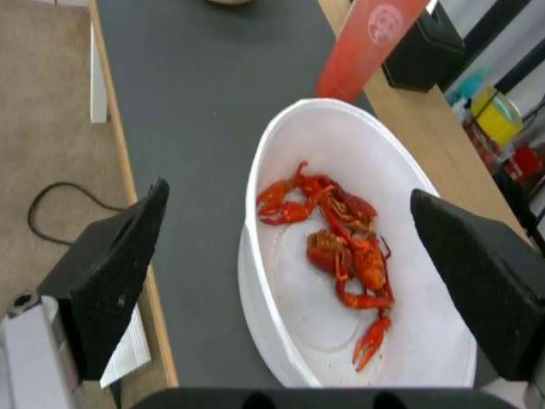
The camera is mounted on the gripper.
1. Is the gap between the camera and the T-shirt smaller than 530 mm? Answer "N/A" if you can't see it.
N/A
2. Any large white bowl in view?
yes
3. what is distance of the red paper cup to the camera
Answer "N/A" if you can't see it.
approximately 362 mm
